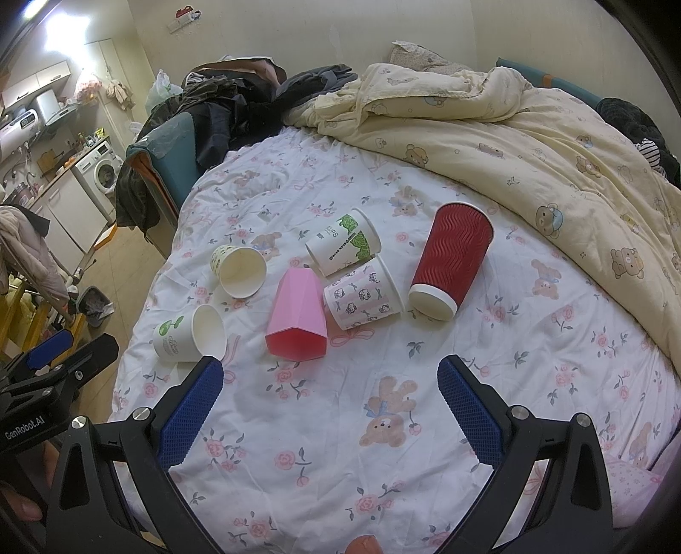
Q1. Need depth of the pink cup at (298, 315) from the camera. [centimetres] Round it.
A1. 25 cm

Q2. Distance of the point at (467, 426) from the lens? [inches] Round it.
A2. 3 in

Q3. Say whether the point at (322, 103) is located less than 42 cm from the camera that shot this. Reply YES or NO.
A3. NO

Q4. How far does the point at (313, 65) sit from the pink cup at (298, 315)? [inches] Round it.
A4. 62 in

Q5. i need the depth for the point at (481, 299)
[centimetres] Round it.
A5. 28 cm

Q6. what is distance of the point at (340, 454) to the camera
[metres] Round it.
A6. 0.21 m

